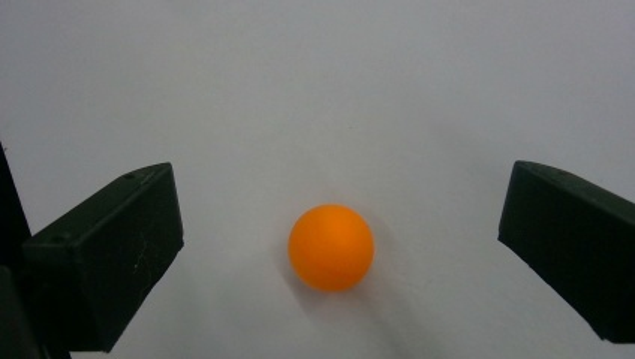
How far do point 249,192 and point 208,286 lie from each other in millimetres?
55

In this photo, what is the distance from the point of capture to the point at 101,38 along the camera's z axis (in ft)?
0.848

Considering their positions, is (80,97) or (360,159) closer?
(360,159)

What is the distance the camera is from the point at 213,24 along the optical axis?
0.260 m

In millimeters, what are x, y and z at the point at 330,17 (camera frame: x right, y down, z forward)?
(11, -129, 258)

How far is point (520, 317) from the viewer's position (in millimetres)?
154

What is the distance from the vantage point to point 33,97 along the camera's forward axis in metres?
0.230

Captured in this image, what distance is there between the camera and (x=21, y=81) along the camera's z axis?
0.239 m

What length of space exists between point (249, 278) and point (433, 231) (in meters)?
0.100

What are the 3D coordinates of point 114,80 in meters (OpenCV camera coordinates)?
(-0.148, -0.072, 0.236)

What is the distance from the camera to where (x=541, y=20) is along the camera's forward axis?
0.811ft

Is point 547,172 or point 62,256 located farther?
point 547,172

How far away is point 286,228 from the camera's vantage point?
17.9cm

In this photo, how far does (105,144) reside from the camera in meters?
0.209

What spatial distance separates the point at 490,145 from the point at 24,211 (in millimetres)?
279

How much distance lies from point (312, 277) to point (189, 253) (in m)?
0.073

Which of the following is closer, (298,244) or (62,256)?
(62,256)

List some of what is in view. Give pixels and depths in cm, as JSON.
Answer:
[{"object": "ball", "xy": [330, 247], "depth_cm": 14.1}]
